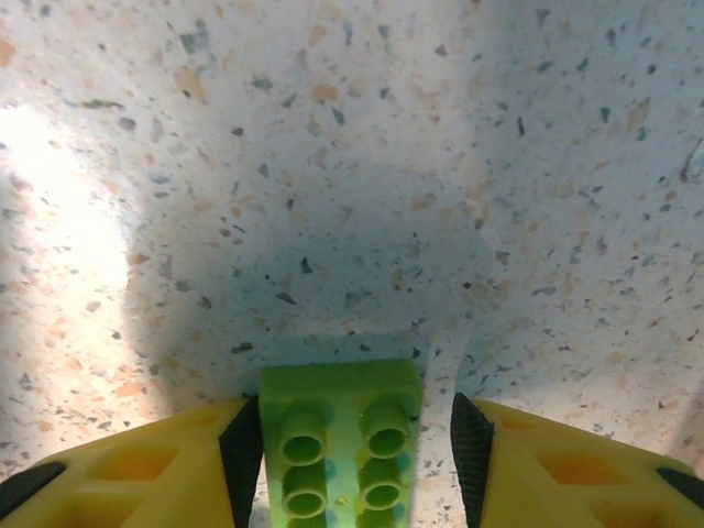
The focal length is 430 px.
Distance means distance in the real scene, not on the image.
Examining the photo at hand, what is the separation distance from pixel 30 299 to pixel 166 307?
23 millimetres

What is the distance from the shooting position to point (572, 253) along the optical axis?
8.4 cm

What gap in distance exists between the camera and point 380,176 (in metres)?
0.072

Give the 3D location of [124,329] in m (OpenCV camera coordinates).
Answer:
(-0.042, 0.012, 0.079)

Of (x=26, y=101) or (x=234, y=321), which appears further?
(x=234, y=321)

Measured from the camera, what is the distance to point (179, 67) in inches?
2.41

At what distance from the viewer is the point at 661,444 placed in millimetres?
116

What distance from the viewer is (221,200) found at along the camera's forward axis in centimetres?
7.1

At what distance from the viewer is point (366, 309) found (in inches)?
3.30

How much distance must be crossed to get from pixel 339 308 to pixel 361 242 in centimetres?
1.4

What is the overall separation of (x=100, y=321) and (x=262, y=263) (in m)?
0.032

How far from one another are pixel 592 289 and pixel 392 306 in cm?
4.3

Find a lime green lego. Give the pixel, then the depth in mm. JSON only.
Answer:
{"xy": [342, 439], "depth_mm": 86}

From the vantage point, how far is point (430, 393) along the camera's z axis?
0.315 feet

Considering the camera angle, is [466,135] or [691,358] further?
[691,358]

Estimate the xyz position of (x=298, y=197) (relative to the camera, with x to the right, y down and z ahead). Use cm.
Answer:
(-0.9, -1.1, 7.2)

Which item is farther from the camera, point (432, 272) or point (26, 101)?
point (432, 272)

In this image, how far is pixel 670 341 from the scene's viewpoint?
0.098m
